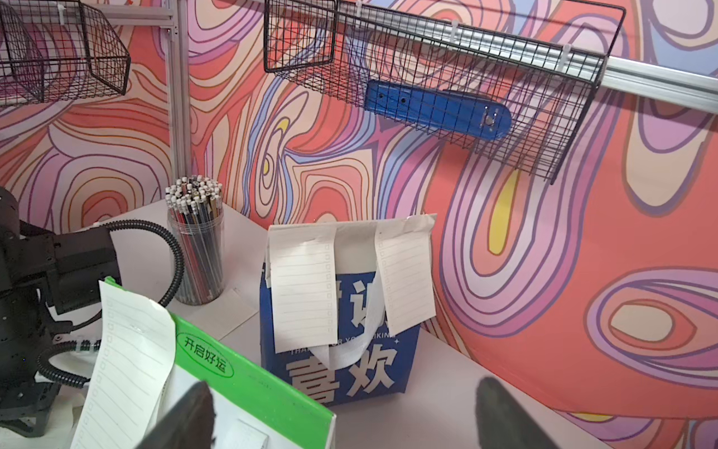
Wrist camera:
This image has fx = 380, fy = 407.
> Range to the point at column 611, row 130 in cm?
around 45.4 cm
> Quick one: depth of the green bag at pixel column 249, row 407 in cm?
around 25.8 cm
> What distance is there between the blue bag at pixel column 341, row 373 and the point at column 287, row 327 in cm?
around 11.0 cm
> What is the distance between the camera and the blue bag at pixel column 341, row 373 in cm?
around 49.2 cm
